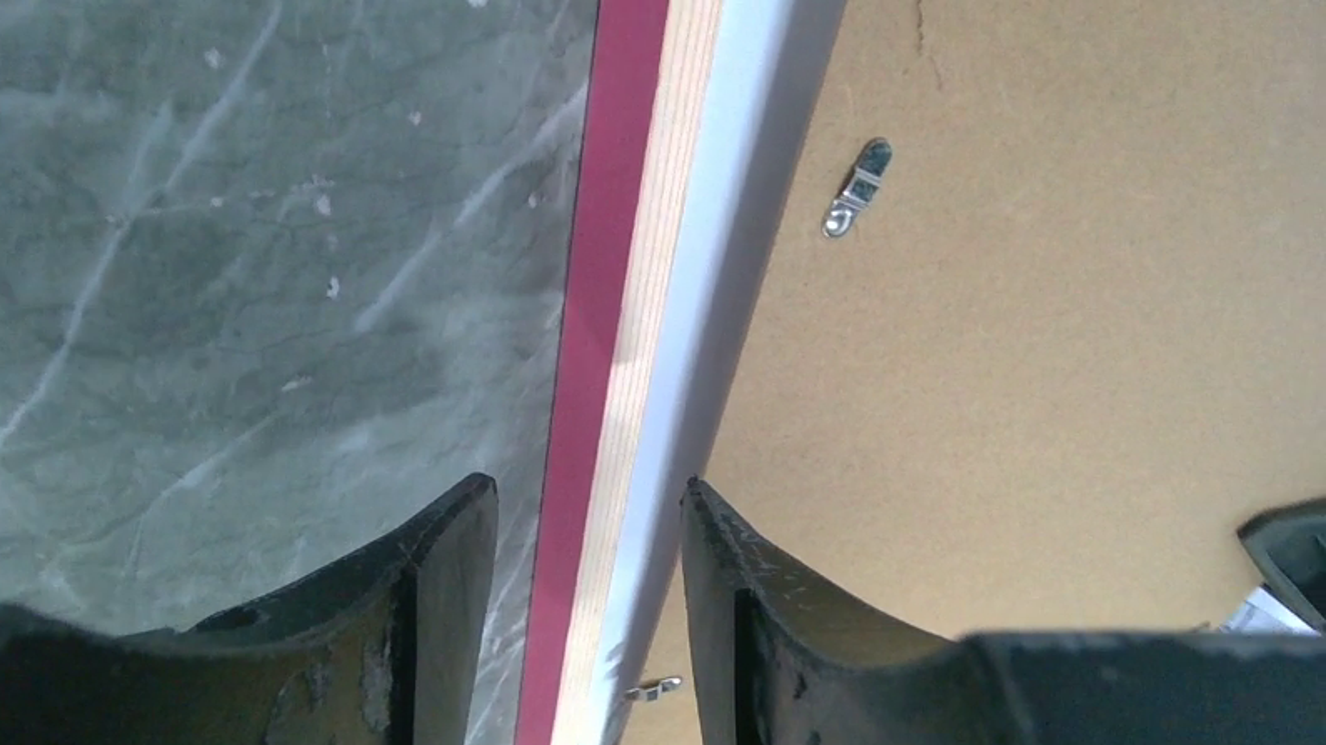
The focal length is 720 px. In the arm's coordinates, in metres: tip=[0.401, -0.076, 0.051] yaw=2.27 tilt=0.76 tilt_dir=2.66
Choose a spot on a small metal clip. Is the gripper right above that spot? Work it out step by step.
Small metal clip: pixel (866, 174)
Going straight down, the gripper lands at: (482, 402)
Offset right in the image ≈ 0.087 m
Offset up in the image ≈ 0.047 m
Image right, in the arm's axes = (cos(yaw), sin(yaw)) = (cos(2.27), sin(2.27)) = (-0.644, 0.765)
Image up, in the arm's axes = (-sin(yaw), cos(yaw)) = (-0.765, -0.644)
Move = offset right × image right + offset up × image up = 0.087 × (-0.644, 0.765) + 0.047 × (-0.765, -0.644) = (-0.092, 0.036) m
New position = tip + move = (0.401, -0.076) + (-0.092, 0.036) = (0.309, -0.040) m
Length of the move = √((-0.092)² + 0.036²) = 0.099 m
Lined up (within 0.02 m)? 0.099 ≥ 0.02, so no
